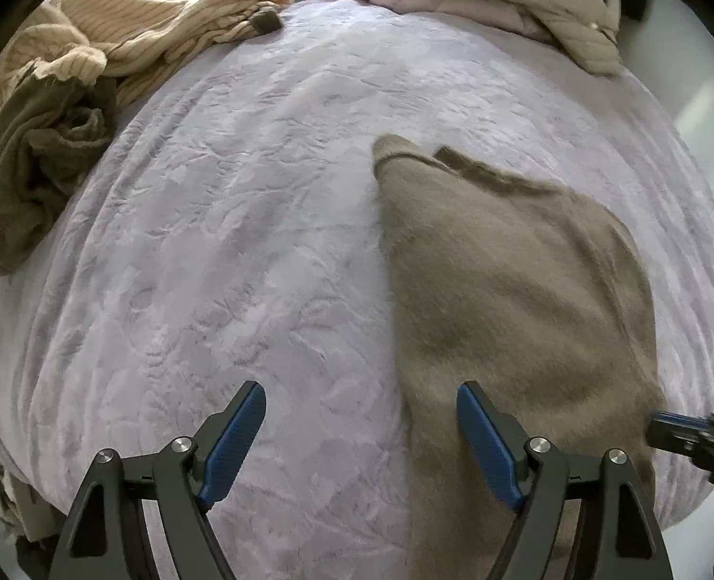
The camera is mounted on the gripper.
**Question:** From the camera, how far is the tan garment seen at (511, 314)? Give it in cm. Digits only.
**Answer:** 12.7

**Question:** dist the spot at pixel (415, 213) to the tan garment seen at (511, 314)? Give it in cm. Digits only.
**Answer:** 7.3

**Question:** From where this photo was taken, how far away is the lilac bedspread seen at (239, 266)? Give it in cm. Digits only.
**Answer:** 19.1

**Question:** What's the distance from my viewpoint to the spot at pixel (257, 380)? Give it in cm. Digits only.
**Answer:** 16.3

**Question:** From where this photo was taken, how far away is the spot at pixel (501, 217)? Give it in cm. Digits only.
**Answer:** 16.4

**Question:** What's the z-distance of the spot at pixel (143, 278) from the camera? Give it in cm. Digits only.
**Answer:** 18.9

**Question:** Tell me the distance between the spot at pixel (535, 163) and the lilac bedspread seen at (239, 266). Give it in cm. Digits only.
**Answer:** 27.1

